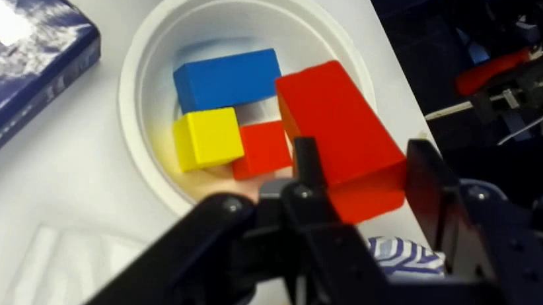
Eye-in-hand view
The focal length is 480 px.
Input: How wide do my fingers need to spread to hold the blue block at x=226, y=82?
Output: 3.0 cm
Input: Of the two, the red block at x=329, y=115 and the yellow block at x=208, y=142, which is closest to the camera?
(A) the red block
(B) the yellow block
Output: (A) the red block
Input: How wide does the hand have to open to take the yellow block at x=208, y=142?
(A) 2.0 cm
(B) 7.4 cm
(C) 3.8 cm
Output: (C) 3.8 cm
